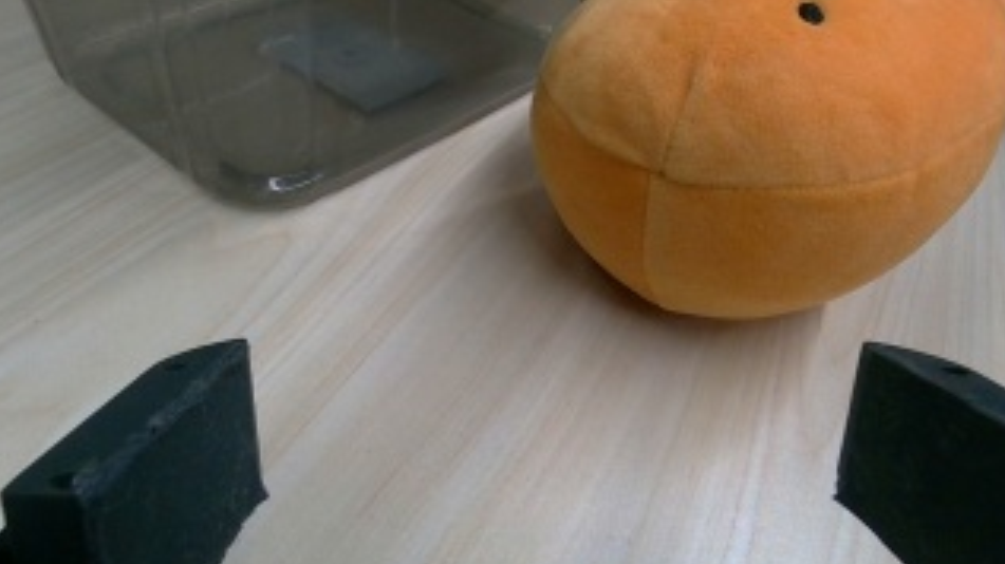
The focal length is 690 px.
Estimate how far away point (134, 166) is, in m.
0.23
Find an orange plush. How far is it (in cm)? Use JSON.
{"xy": [768, 121], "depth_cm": 14.8}
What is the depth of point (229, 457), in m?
0.09
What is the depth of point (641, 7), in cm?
16.2
